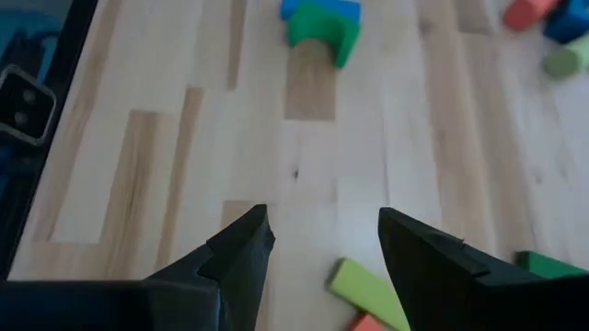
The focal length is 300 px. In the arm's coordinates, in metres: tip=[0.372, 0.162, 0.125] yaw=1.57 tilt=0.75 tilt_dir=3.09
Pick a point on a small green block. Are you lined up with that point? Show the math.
Small green block: at (540, 265)
Going straight down, the gripper lands at: (306, 254)
Offset right in the image ~ 0.176 m
Offset up in the image ~ -0.008 m
Image right, in the arm's axes = (cos(yaw), sin(yaw)) = (cos(1.57), sin(1.57)) = (0.001, 1.000)
Image up, in the arm's axes = (-sin(yaw), cos(yaw)) = (-1.000, 0.001)
Move = offset right * image right + offset up * image up = 0.176 * (0.001, 1.000) + (-0.008) * (-1.000, 0.001) = (0.008, 0.176) m
New position = tip + move = (0.372, 0.162) + (0.008, 0.176) = (0.380, 0.338) m
Distance to move = sqrt(0.008**2 + 0.176**2) = 0.176 m
Lined up (within 0.02 m)? 0.176 >= 0.02, so no
